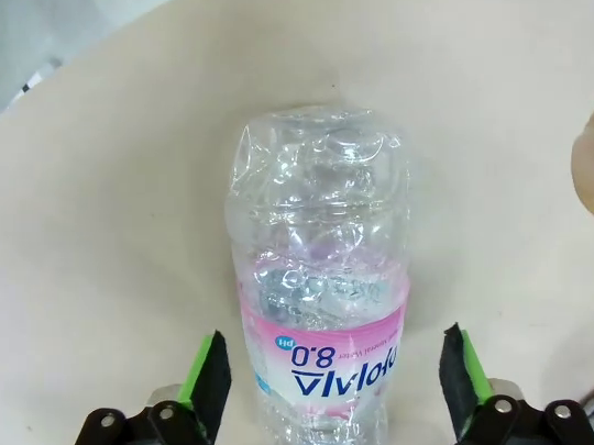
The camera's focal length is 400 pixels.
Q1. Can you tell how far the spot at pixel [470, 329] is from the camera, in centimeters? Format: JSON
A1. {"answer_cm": 17}

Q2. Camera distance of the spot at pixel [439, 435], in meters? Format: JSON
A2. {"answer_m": 0.20}

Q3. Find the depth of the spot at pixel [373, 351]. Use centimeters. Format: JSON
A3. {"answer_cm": 10}

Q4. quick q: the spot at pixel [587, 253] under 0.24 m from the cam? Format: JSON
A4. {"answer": true}

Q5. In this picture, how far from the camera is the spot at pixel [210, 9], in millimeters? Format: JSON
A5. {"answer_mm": 115}

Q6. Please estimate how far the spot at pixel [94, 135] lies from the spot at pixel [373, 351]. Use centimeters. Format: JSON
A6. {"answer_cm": 12}

